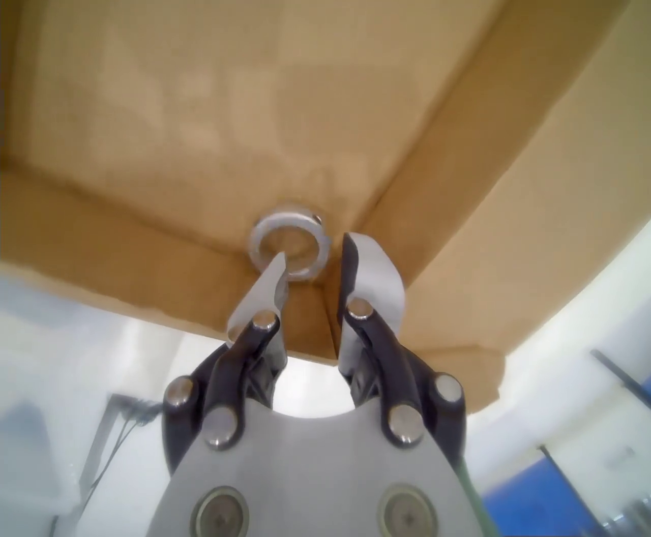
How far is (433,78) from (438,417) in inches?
6.08

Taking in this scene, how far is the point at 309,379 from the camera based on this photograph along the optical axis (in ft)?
0.841

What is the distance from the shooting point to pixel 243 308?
0.314 feet

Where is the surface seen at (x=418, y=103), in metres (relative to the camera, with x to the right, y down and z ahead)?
(0.055, -0.086, 0.130)

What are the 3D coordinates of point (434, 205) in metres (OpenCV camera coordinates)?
(0.054, -0.025, 0.112)

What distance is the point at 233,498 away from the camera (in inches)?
1.81

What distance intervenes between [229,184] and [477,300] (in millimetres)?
162

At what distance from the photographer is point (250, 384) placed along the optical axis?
0.073 meters

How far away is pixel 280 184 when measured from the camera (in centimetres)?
14.5

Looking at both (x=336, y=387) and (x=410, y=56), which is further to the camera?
(x=336, y=387)

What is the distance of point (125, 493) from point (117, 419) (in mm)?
325

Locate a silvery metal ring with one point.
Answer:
(287,213)

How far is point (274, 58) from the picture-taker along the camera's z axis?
113 millimetres

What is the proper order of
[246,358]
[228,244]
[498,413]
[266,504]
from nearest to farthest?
[266,504] → [246,358] → [228,244] → [498,413]

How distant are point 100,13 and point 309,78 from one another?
9.7cm

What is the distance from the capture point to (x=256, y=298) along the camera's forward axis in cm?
10.0

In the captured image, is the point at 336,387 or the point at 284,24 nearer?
the point at 284,24

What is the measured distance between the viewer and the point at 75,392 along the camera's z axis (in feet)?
0.715
